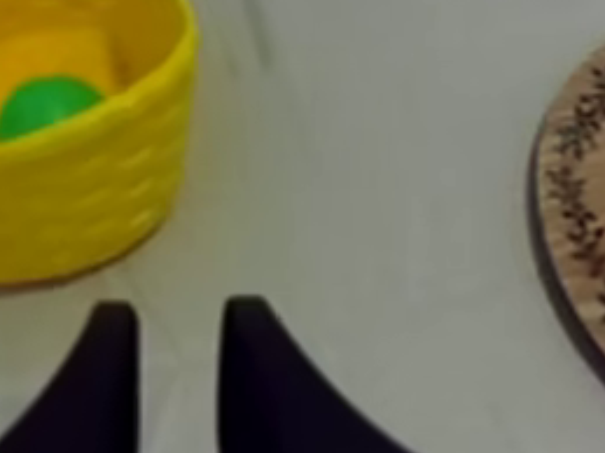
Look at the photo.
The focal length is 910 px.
[INFO] lens-to-spot at column 533, row 176 distance: 49.1 cm.
[INFO] depth of the basket at column 15, row 199: 39.4 cm.
[INFO] the spot at column 435, row 316 observed depth: 44.2 cm.
[INFO] camera-to-spot at column 99, row 43 distance: 57.1 cm.
[INFO] point-to-point distance the spot at column 99, row 43–the basket at column 15, row 199: 20.7 cm.
[INFO] range to the spot at column 451, row 101: 53.2 cm.
